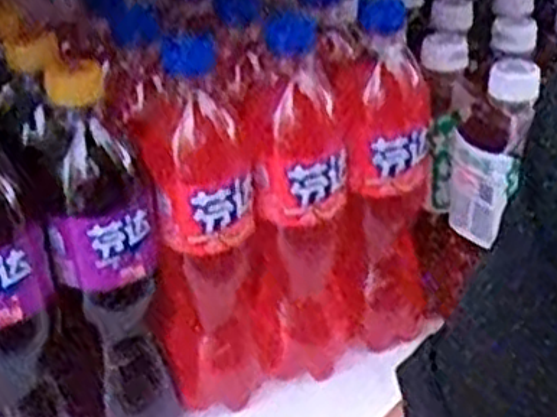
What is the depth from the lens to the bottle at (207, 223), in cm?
57.6
